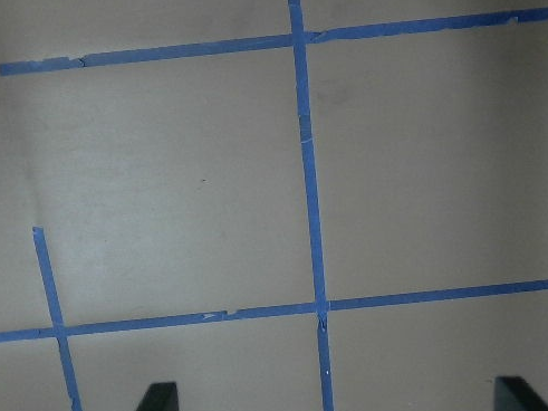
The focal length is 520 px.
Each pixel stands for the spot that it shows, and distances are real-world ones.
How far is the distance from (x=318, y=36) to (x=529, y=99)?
0.615 ft

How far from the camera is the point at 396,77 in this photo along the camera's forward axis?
0.431 metres

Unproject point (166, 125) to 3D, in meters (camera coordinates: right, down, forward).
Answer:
(-0.091, -0.068, 0.446)

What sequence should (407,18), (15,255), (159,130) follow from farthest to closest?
(15,255), (159,130), (407,18)

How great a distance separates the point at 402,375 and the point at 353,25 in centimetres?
32.8

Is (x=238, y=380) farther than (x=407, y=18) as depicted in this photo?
Yes

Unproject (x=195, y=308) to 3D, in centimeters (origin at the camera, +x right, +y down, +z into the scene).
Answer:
(-7.3, 9.6, 48.7)

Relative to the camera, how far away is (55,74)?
43.8cm

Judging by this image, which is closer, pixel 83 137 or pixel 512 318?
pixel 83 137

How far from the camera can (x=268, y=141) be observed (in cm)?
44.7

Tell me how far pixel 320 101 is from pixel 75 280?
275 millimetres

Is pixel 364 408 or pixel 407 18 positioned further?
pixel 364 408

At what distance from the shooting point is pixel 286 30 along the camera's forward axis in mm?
425

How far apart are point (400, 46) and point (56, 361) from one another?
0.427m

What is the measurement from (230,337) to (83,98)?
0.251 m

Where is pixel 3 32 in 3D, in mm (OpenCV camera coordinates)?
(-220, -141, 431)

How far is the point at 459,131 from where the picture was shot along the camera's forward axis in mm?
441

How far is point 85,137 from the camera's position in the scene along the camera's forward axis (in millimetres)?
451

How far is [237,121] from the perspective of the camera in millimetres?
444

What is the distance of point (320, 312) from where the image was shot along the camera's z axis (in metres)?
0.485

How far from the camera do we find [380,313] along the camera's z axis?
48.4 centimetres

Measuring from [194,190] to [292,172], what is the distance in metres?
0.088

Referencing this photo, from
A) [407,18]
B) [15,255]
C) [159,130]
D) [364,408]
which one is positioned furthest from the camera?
[364,408]
